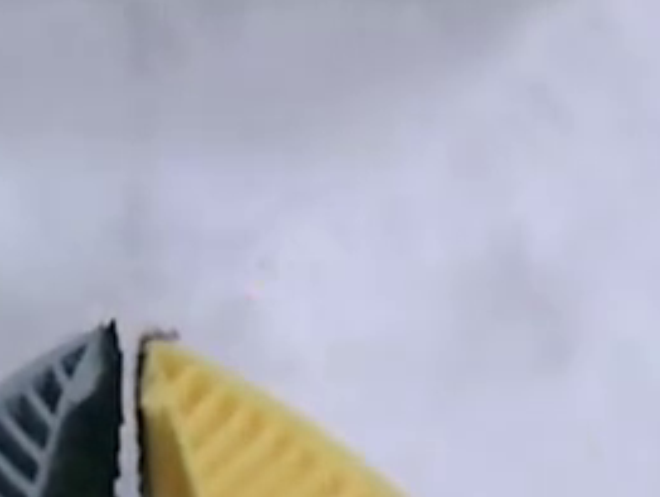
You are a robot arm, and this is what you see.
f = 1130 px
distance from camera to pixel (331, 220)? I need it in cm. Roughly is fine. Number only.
16
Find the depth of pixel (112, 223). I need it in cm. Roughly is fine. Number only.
16
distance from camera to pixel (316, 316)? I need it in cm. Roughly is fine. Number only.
16
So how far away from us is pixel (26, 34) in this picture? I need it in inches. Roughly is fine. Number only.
7
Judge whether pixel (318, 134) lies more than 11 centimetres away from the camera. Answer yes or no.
yes
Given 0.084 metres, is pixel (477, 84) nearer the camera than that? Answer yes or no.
no
